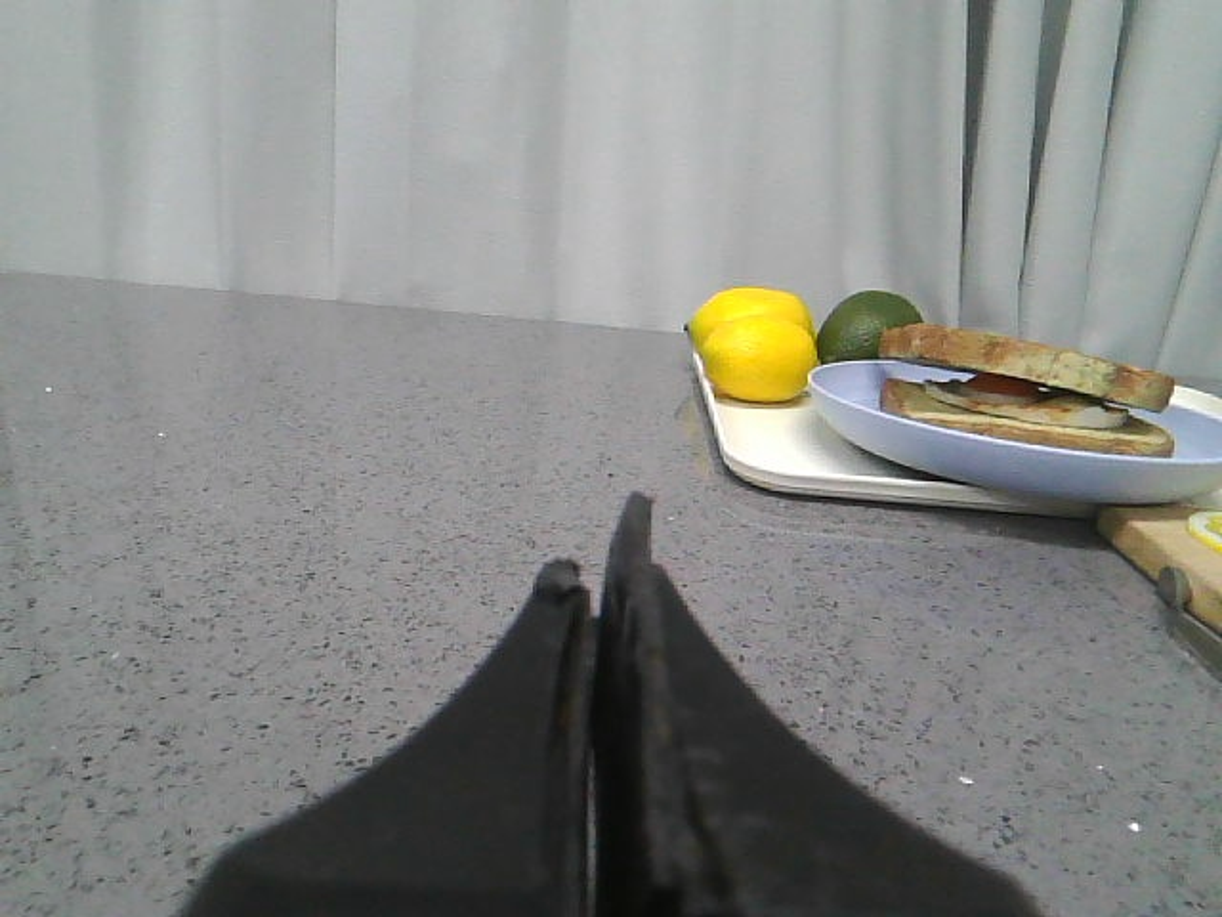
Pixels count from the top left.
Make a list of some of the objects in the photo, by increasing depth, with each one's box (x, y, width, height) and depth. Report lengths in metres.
- wooden cutting board: [1096, 504, 126, 128], 0.408 m
- sandwich: [878, 323, 296, 134], 0.509 m
- white cutting board: [693, 353, 403, 165], 0.524 m
- light blue plate: [810, 361, 412, 143], 0.575 m
- yellow lemon: [701, 315, 116, 88], 0.577 m
- yellow lemon: [817, 290, 107, 73], 0.636 m
- yellow lemon: [687, 287, 128, 65], 0.643 m

